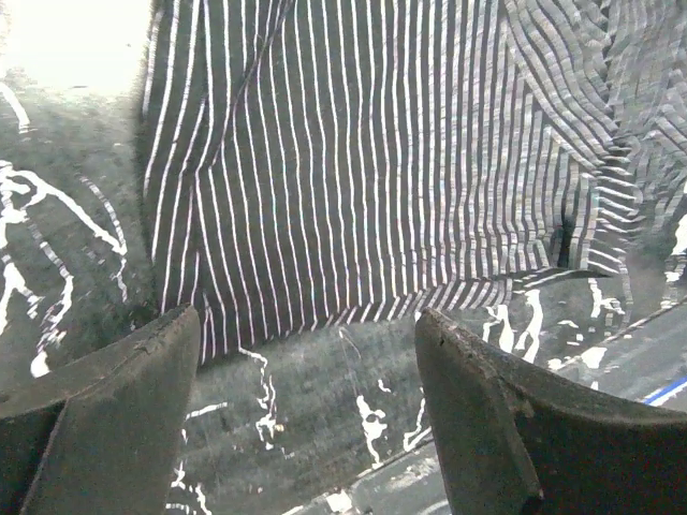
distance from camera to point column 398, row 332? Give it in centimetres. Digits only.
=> 20.4
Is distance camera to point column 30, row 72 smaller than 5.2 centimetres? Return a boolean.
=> false
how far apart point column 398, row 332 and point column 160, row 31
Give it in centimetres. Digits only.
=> 14.4
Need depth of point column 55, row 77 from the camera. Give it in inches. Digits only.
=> 4.8
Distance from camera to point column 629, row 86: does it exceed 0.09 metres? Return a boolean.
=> true
